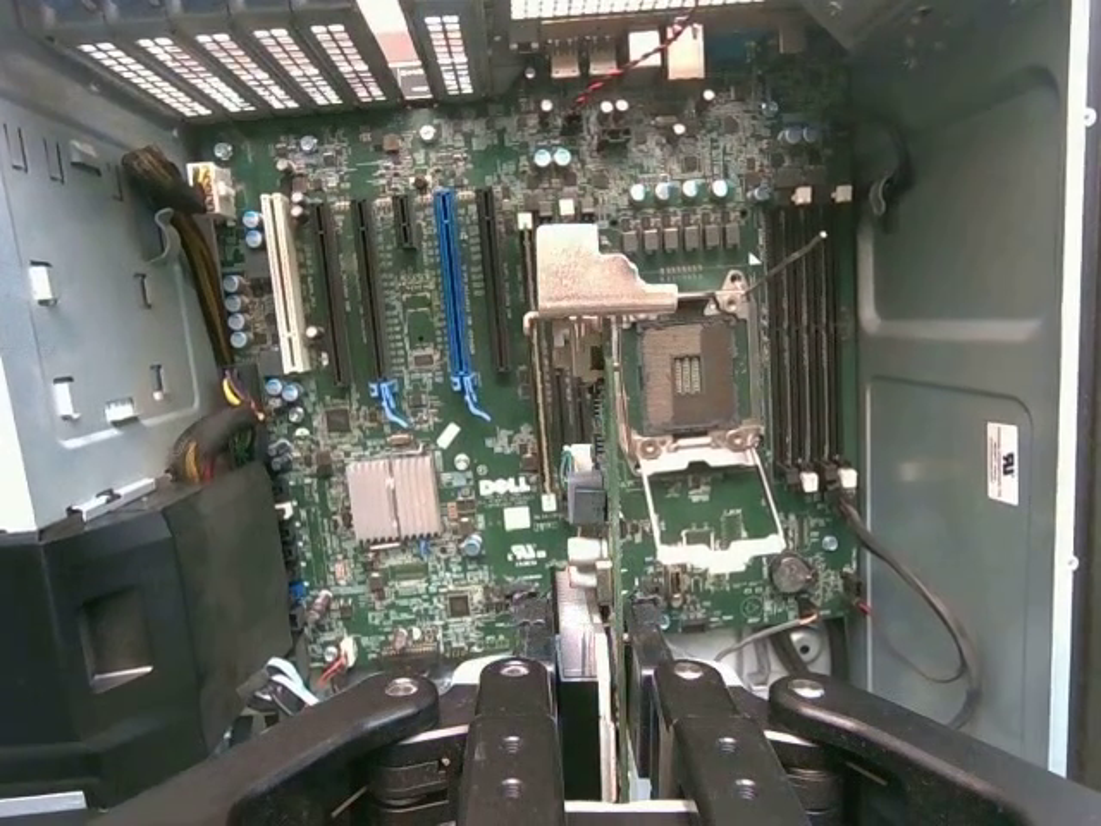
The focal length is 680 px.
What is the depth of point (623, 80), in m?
0.321
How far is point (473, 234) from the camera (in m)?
0.337
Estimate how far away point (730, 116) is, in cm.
33.5
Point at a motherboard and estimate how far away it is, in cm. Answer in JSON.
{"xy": [479, 437], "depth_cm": 35.3}
